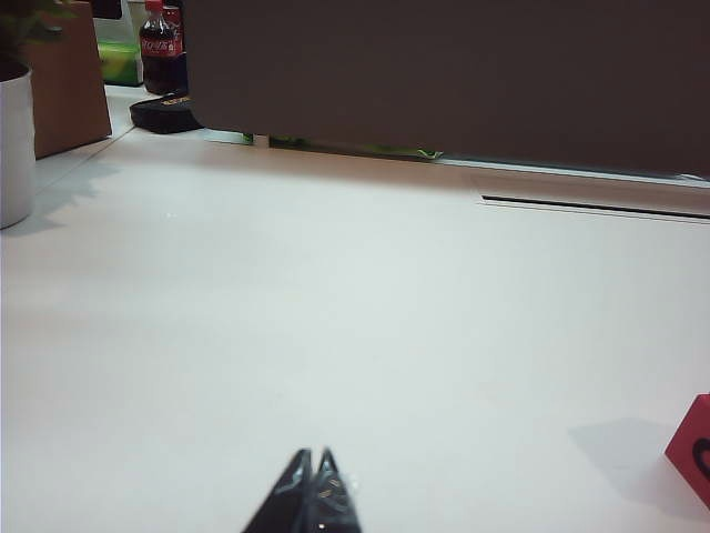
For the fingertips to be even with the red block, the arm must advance 15 cm.
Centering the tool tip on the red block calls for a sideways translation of 20 cm right.
